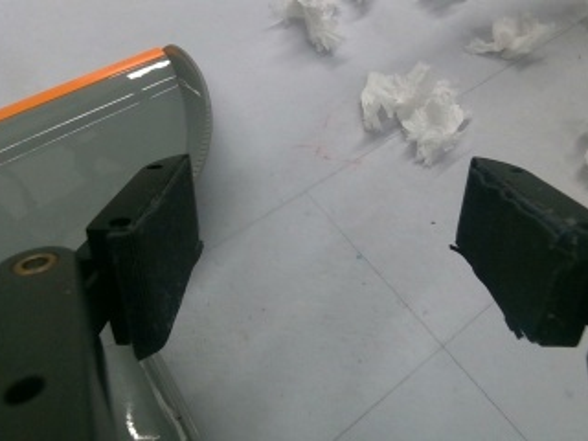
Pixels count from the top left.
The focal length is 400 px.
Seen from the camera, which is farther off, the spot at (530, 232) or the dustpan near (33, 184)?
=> the dustpan near (33, 184)
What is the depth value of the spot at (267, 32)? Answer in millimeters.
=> about 260 millimeters
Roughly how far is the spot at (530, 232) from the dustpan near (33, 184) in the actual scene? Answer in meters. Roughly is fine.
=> about 0.22 meters
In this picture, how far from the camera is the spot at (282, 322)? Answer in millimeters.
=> about 165 millimeters
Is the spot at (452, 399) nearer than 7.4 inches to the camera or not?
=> yes
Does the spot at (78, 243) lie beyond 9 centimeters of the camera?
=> yes
